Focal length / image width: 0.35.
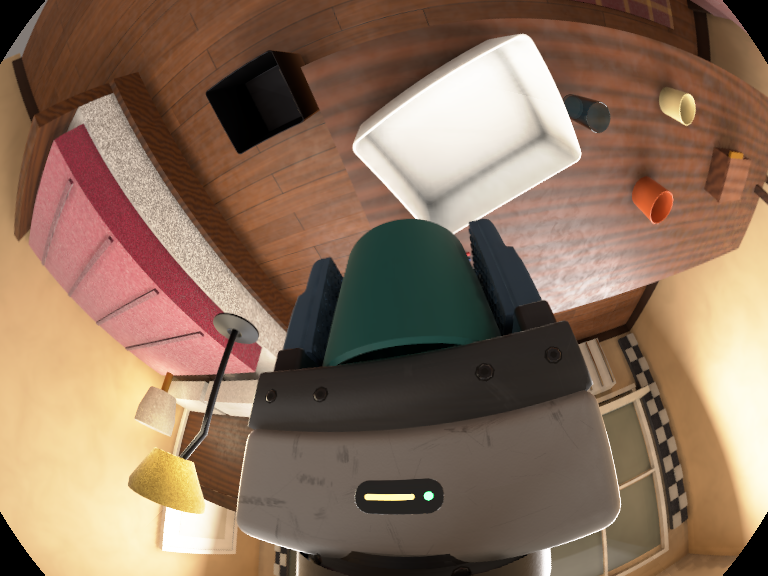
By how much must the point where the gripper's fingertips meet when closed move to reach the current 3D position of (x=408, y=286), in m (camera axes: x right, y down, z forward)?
(-0.004, 0.009, -0.053)

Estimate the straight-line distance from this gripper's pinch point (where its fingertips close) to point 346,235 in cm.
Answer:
144.2

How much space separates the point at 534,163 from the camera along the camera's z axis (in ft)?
1.252

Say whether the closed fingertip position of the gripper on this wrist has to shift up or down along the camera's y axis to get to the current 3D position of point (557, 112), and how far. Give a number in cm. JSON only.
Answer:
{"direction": "up", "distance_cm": 26.1}

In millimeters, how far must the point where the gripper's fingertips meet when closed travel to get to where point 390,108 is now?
307

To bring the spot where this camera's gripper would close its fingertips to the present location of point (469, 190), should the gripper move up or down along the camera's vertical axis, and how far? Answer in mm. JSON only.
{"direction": "up", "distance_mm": 175}

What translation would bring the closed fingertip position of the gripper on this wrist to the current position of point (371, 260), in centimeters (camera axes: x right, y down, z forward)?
(-1.6, 0.0, -3.6)

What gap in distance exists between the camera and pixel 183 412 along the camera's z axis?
5.874 feet

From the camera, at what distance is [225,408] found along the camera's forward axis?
151.8 cm

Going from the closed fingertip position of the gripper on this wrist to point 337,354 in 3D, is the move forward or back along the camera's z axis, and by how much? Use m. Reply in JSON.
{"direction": "back", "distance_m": 0.058}

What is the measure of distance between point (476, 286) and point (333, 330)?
0.051 m

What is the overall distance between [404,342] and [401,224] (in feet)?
0.184

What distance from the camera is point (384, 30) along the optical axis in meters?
0.740

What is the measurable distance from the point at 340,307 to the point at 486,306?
0.161 ft

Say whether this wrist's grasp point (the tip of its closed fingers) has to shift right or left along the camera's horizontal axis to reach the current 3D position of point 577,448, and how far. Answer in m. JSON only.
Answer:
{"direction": "right", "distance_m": 0.028}

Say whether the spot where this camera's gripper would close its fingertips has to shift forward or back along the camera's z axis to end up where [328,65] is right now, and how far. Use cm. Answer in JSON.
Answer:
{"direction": "forward", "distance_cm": 20.1}

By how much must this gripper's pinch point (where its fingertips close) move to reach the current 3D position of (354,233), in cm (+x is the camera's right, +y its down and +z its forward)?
(-18.1, -30.4, 138.3)

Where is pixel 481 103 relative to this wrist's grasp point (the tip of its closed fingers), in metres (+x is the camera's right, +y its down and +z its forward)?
(0.160, -0.316, 0.242)

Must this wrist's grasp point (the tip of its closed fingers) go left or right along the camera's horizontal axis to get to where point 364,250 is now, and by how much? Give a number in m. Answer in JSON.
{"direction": "left", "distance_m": 0.019}

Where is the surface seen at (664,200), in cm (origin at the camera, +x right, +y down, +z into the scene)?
(73.8, -23.0, 39.6)
